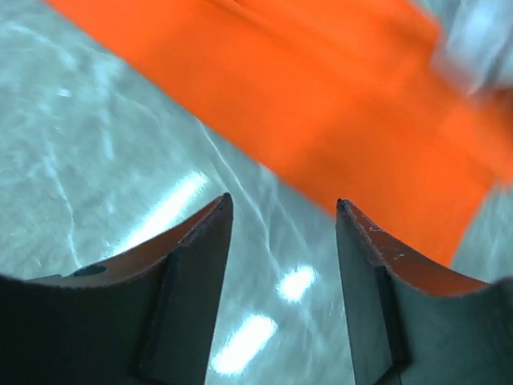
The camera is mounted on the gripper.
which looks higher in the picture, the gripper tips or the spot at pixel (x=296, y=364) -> The gripper tips are higher in the picture.
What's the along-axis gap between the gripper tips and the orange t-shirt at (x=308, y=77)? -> About 18.3 cm along the axis.
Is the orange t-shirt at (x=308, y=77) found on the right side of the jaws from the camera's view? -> yes
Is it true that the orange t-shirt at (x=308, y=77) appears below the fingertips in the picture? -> No.
